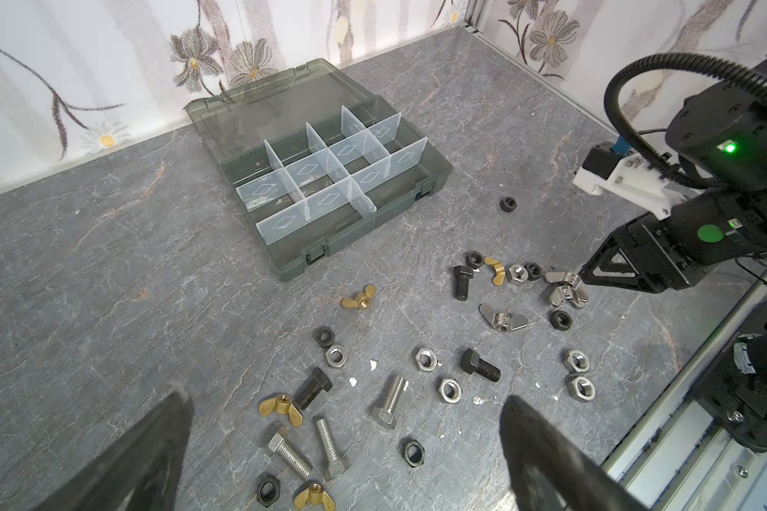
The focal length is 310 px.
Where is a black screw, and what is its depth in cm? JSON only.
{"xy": [320, 382], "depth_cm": 33.7}
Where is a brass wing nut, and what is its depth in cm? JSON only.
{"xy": [280, 403], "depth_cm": 33.2}
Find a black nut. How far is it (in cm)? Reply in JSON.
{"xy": [561, 321], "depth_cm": 40.4}
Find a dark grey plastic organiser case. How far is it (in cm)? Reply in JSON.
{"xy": [323, 159], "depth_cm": 47.2}
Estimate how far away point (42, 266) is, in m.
0.42
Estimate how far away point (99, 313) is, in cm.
39.0
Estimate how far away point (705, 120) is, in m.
0.23
